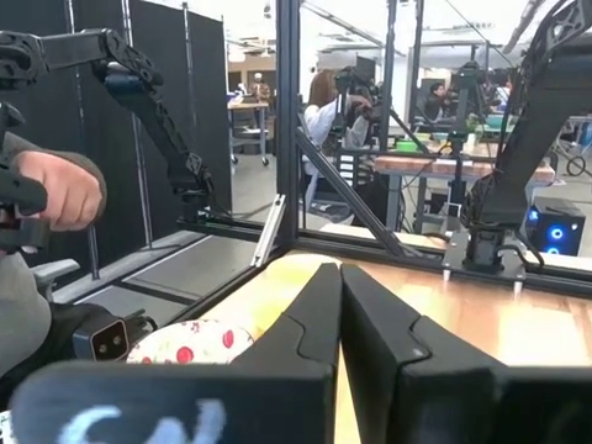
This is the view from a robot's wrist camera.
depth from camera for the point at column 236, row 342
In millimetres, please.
446 millimetres.
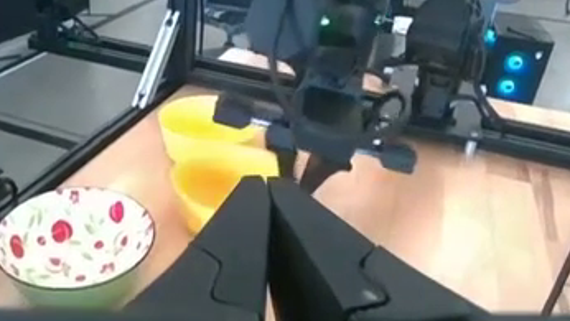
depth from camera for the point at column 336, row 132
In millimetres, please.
444 millimetres.
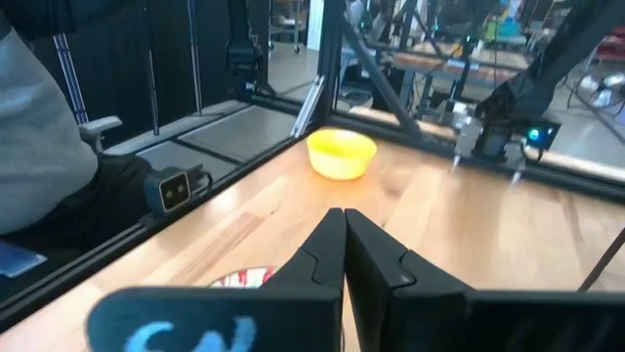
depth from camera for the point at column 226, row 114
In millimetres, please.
3104 millimetres.
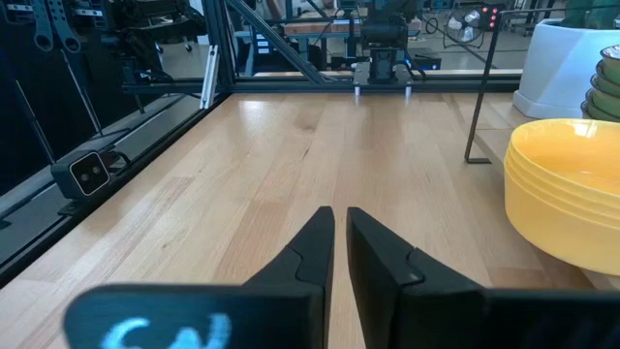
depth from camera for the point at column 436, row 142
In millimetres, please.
488 millimetres.
